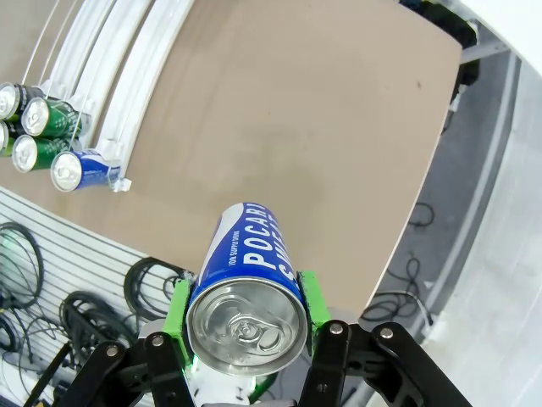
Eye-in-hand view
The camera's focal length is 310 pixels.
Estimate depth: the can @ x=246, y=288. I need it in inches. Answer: About 4.4 in
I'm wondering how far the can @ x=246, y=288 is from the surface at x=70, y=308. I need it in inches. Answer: About 29.1 in
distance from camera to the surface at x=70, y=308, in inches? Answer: About 24.6 in
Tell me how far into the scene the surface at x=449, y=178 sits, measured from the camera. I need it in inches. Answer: About 60.2 in
